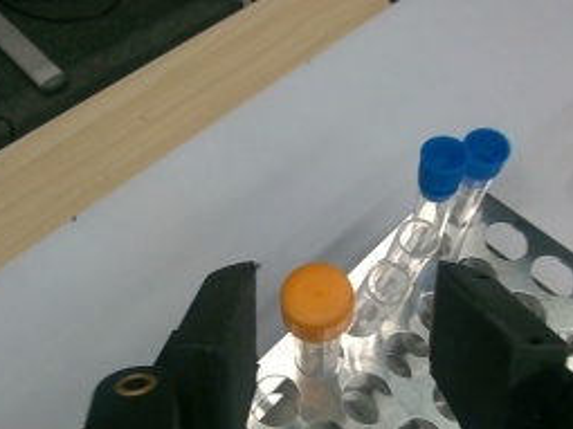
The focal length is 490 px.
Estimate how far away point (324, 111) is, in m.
0.338
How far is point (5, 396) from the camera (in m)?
0.245
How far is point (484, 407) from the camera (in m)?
0.081
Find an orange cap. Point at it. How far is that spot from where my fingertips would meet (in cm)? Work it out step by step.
Where the fingertips would meet: pixel (342, 302), depth ≈ 11.4 cm
Orange cap: pixel (315, 288), depth ≈ 13.7 cm
Forward = object depth - fingertip depth = 13.7 - 11.4 = 2.3 cm
Right of the fingertips ≈ -0.6 cm
Down from the fingertips ≈ -0.2 cm
Straight-line distance = sqrt(forward^2 + right^2 + down^2) = sqrt(2.3^2 + (-0.6)^2 + (-0.2)^2) = 2.4 cm
